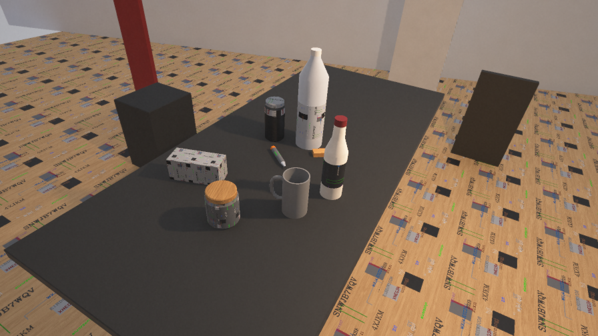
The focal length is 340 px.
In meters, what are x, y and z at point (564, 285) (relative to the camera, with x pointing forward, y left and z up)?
(1.645, -1.279, -0.565)

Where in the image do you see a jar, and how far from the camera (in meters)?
(222,204), 0.767 meters

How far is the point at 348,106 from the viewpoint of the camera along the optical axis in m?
1.39

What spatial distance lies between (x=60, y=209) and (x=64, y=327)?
2.505ft

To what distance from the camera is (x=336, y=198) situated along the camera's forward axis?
3.014 feet

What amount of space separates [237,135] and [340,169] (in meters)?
0.45

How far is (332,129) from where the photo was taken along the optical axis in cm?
122.6

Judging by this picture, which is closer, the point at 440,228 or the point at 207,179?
the point at 207,179

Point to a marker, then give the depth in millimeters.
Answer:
[278, 156], 1044 millimeters

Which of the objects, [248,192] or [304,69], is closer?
[248,192]

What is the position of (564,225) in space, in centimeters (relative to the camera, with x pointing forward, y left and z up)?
(198.2, -154.4, -33.5)

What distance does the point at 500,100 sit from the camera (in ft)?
7.26

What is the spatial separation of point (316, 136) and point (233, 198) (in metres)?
0.41

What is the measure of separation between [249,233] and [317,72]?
48.8 centimetres

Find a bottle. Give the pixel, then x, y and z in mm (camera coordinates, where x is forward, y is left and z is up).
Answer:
(312,102), at (1011, -39, 195)

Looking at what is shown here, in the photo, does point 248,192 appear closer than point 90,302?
No

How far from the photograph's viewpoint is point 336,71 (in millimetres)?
1698

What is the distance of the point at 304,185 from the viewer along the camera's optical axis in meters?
0.80

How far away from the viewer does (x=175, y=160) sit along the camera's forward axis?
0.91 metres

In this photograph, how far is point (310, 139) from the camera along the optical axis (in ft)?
3.57
